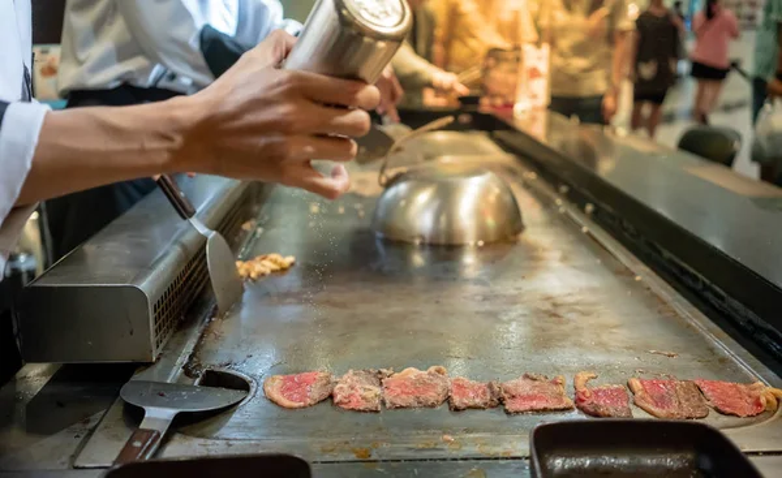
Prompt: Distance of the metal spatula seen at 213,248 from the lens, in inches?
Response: 57.7 inches

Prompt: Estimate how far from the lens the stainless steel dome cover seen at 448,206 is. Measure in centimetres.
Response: 180.0 centimetres

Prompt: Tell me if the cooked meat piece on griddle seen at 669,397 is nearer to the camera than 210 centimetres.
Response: yes

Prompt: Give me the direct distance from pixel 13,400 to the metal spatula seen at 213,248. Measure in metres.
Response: 0.350 metres

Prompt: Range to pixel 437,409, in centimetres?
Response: 119.4 centimetres

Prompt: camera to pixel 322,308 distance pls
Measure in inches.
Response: 59.2 inches

